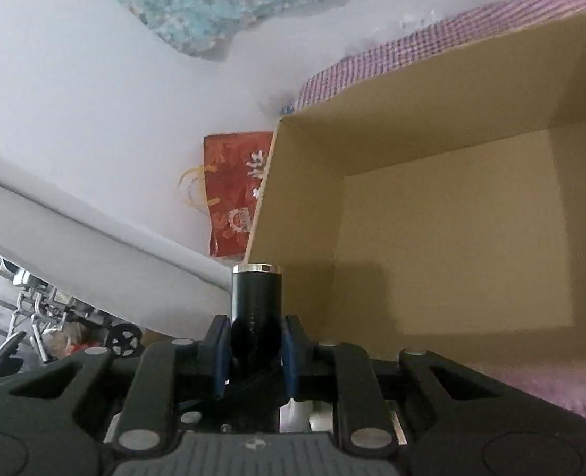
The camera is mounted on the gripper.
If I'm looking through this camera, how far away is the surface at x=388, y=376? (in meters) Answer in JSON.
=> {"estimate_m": 0.087}
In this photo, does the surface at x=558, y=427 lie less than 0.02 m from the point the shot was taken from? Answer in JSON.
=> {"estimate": false}
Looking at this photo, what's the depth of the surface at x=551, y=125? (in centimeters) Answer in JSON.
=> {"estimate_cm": 28.7}
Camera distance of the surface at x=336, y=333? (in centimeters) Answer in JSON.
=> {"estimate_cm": 37.0}
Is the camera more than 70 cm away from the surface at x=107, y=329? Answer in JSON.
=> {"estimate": true}
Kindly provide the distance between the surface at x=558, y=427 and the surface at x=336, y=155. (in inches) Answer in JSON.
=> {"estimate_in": 14.6}
